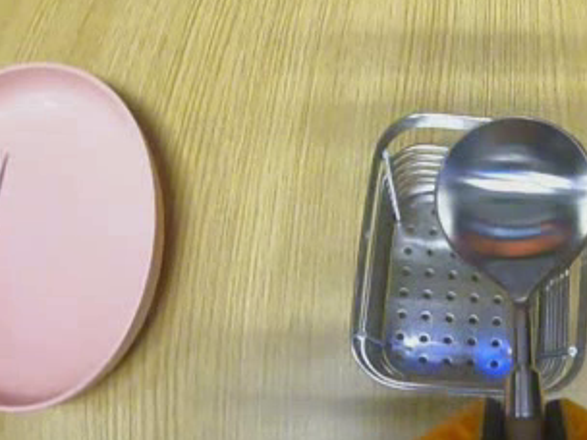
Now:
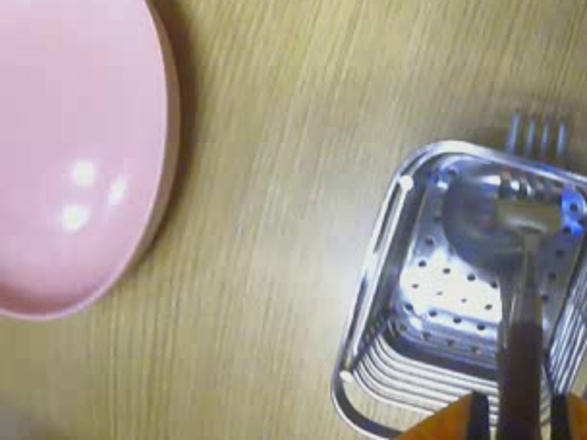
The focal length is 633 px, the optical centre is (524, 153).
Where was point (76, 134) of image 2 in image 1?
[56, 239]
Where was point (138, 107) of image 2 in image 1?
[120, 201]
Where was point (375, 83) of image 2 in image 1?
[332, 154]
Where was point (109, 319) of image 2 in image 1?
[105, 409]
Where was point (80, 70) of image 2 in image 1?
[60, 177]
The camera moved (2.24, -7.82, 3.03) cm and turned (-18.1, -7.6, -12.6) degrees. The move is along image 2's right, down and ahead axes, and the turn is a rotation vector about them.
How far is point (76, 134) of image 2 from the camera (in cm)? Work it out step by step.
Match in image 1: (56, 239)
Lens distortion: too large to triangulate
Estimated depth ≈ 25.9 cm
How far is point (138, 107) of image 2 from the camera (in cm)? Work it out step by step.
Match in image 1: (120, 201)
Lens distortion: too large to triangulate
Estimated depth ≈ 25.7 cm
